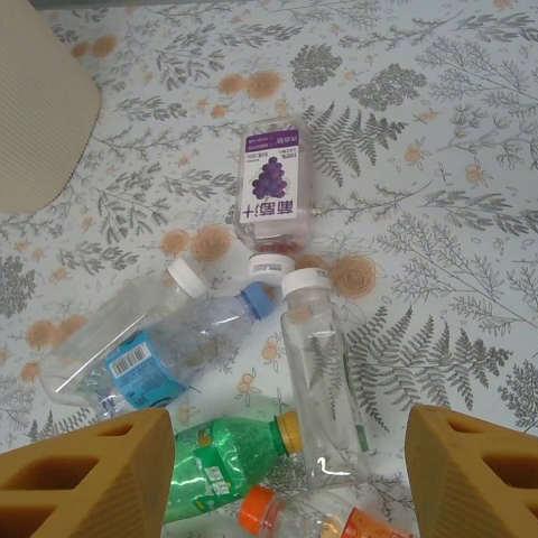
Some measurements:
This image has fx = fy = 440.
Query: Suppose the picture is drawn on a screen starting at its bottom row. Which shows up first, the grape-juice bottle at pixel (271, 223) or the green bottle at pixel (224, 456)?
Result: the green bottle
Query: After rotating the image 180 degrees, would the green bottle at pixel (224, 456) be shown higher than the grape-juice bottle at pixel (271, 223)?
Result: yes
